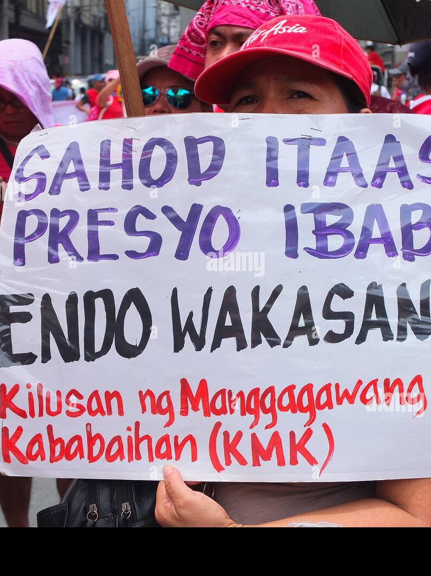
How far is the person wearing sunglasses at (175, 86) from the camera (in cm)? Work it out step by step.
Edge pixels: (143, 107), (212, 107)
True size ≈ 27.5 cm
Size in pixels = 212 - 143 = 69 px
Focal length ≈ 700 px
Depth = focal length × true size / size in pixels = 700 × 27.5 / 69 = 279.0 cm
